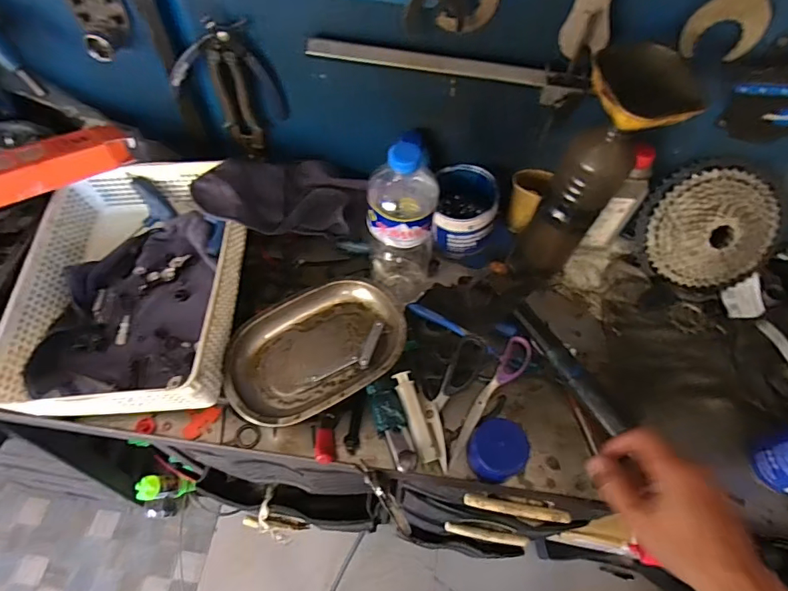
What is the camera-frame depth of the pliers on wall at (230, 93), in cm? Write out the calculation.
Edge pixels: (194, 41), (286, 119)
Physical span parallel to the image plane ≈ 16.1 cm
Span in pixels = sqrt((286 - 194)^2 + (119 - 41)^2) = 121 px
Focal length ≈ 480 px
Distance = focal length * physical span / span in pixels = 480 * 16.1 / 121 = 63.9 cm
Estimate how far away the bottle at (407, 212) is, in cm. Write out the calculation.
Edge pixels: (419, 143), (399, 304)
Physical span parallel to the image plane ≈ 19.9 cm
Span in pixels = sqrt((419 - 399)^2 + (304 - 143)^2) = 162 px
Distance = focal length * physical span / span in pixels = 480 * 19.9 / 162 = 59.0 cm
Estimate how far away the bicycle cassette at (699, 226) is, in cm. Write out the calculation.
Edge pixels: (635, 226), (782, 226)
Physical span parallel to the image plane ≈ 20.4 cm
Span in pixels = 782 - 635 = 147 px
Distance = focal length * physical span / span in pixels = 480 * 20.4 / 147 = 66.6 cm
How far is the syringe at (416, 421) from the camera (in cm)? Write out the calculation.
Edge pixels: (407, 371), (440, 470)
Physical span parallel to the image plane ≈ 12.4 cm
Span in pixels = sqrt((440 - 407)^2 + (470 - 371)^2) = 104 px
Distance = focal length * physical span / span in pixels = 480 * 12.4 / 104 = 57.2 cm
